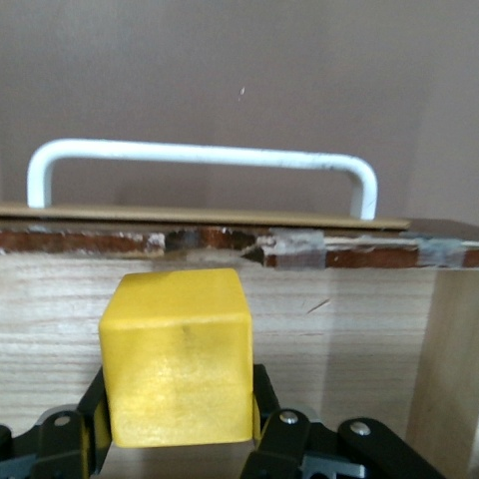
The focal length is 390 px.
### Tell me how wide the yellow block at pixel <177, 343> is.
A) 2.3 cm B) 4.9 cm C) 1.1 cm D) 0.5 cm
B

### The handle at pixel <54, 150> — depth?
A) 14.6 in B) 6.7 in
B

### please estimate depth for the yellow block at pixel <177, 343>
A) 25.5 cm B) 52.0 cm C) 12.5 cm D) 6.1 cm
C

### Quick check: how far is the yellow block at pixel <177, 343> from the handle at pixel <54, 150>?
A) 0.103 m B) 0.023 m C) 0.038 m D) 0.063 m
A

